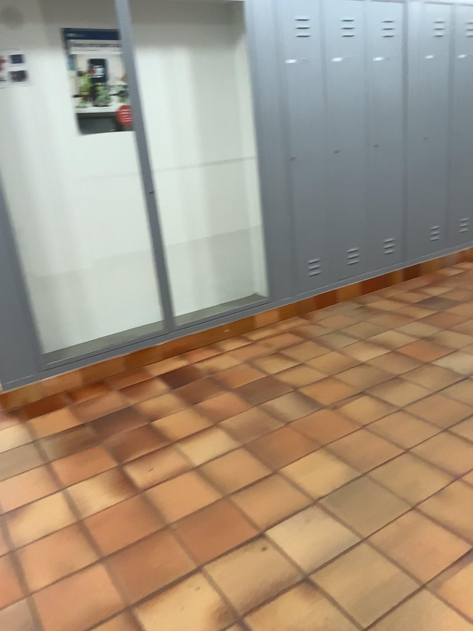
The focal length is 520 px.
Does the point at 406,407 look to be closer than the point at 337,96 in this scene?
Yes

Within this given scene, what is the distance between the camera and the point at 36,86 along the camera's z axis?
120 inches

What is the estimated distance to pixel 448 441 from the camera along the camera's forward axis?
226 centimetres

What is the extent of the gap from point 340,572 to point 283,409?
1.05m

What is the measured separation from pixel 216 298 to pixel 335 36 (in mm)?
2024

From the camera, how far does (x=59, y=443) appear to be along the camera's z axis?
2.57 m

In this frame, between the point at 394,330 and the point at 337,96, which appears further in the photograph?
the point at 337,96

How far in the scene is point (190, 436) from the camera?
2514mm

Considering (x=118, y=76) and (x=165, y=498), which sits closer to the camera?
(x=165, y=498)

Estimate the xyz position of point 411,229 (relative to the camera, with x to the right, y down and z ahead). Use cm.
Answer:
(153, -69, 455)

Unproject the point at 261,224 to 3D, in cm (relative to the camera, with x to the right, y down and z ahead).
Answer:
(18, -60, 369)

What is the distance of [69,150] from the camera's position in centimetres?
323

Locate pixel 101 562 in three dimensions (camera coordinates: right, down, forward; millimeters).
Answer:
(-463, 873, 1800)

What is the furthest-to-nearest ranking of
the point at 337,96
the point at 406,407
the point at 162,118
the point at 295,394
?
1. the point at 337,96
2. the point at 162,118
3. the point at 295,394
4. the point at 406,407

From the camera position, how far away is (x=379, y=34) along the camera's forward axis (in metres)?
3.82

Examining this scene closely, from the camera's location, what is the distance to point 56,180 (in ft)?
10.6

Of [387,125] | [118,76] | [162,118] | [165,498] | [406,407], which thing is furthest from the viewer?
[387,125]

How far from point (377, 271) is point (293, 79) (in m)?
1.72

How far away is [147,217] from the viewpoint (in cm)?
358

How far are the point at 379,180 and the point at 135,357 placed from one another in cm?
242

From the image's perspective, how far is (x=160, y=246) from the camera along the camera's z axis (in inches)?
140

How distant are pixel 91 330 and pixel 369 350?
1.85 metres

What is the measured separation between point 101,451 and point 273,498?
90 cm
